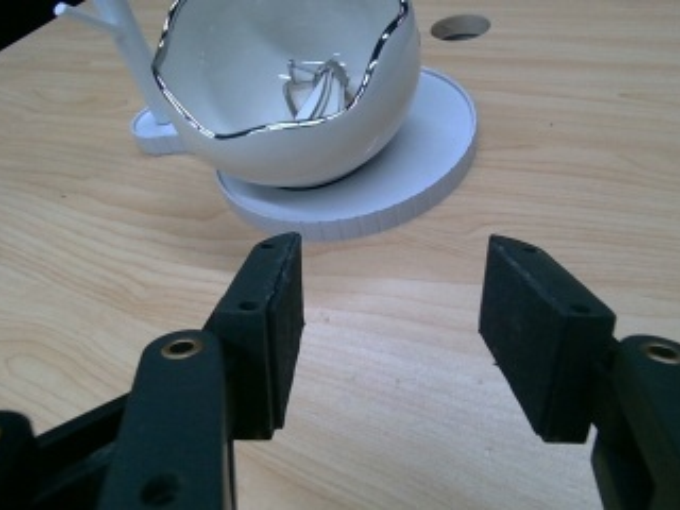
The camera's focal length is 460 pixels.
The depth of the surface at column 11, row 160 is 38.7 centimeters.
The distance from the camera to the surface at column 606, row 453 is 6.9 centimeters.
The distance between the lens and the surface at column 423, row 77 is 31.8 centimeters.
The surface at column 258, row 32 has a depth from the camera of 28.6 centimeters.
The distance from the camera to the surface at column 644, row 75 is 29.4 centimeters.
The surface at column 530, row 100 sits 30.0 centimeters from the camera.
